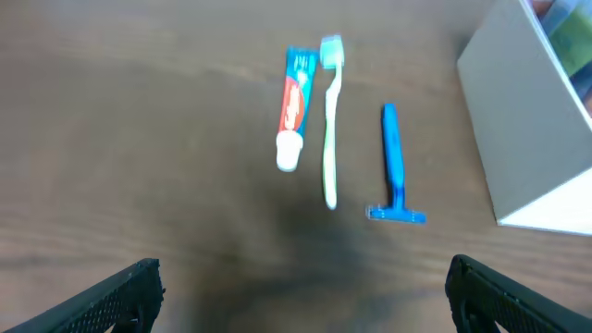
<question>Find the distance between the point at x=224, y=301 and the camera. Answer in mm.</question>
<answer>Roughly 188 mm</answer>
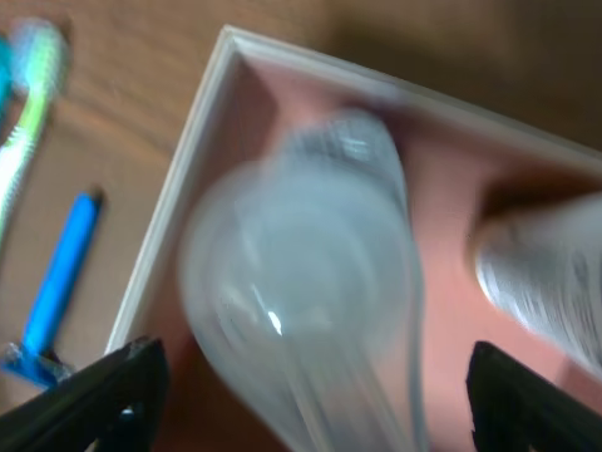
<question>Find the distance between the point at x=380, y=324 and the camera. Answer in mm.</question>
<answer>Roughly 120 mm</answer>
